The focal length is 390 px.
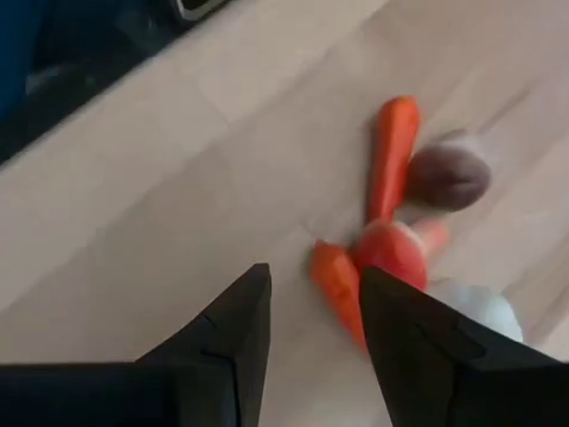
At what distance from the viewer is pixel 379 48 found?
163 mm

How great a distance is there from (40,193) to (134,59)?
0.063 metres

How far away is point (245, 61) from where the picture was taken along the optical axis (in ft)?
0.515

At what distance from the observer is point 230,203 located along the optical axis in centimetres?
14.4

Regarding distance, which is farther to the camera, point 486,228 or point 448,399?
point 486,228

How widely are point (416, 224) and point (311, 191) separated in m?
0.042

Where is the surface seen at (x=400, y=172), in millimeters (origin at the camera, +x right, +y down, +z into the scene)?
(44, -15, 147)

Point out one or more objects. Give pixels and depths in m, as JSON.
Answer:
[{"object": "orange carrot", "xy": [391, 150], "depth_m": 0.147}]

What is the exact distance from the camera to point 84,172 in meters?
0.143

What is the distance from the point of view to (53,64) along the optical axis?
0.498ft

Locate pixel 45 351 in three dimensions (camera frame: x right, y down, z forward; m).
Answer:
(-0.081, 0.047, 0.128)

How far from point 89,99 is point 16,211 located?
50 mm

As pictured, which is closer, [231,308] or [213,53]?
[231,308]

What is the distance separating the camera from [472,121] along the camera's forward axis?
0.519 ft

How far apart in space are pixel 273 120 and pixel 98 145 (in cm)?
6.7

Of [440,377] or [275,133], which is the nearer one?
[440,377]

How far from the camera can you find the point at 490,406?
0.053 metres

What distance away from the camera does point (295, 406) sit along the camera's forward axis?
0.130 m
